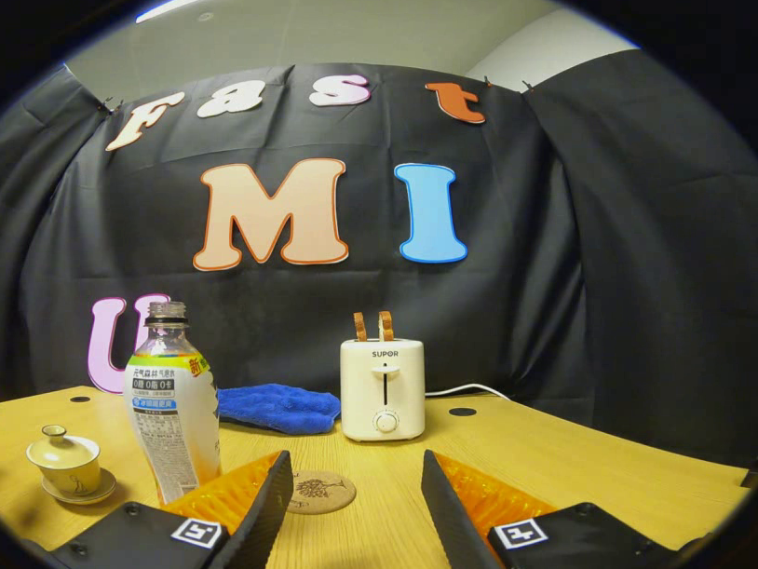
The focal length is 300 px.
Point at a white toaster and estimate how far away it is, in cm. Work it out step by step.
Location: (382, 364)
Opposite edges: (341, 390), (424, 390)
Span in the image = 424 - 341 = 83 px
True span ~ 14.4 cm
Distance from the camera = focal length * true span / span in the image = 300 * 14.4 / 83 = 52.0 cm
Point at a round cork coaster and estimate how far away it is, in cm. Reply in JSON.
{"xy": [323, 490], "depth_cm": 31.8}
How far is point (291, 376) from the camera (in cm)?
80.3
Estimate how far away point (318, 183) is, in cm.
78.7
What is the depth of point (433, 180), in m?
0.802
